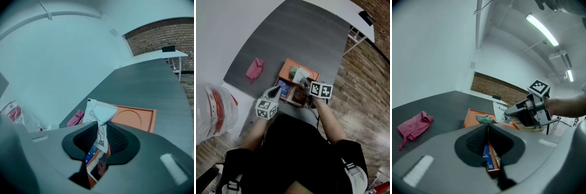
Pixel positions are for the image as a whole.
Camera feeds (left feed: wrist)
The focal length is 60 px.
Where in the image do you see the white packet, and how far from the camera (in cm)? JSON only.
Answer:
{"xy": [100, 113], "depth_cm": 11.0}

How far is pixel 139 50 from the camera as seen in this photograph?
919mm

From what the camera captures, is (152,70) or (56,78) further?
(56,78)

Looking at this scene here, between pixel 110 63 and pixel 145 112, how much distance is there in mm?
961

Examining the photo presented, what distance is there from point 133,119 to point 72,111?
549mm

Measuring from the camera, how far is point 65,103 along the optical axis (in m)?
0.536

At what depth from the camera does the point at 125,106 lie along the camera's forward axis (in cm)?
16.1

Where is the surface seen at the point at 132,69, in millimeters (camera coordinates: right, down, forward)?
(384, -298, 511)

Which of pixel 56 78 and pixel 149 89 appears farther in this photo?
pixel 56 78

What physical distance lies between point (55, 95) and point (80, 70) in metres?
0.372

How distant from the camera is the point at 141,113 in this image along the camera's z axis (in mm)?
114

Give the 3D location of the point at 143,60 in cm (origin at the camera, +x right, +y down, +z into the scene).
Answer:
(63.7, -51.2, 54.9)

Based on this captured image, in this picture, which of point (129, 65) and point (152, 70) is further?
point (129, 65)

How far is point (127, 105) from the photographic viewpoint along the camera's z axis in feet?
0.807

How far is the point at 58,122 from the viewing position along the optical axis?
1.637 feet

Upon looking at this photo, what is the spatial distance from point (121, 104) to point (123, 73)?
1.522 ft

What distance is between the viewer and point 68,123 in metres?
0.384

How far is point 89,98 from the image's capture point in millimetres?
560
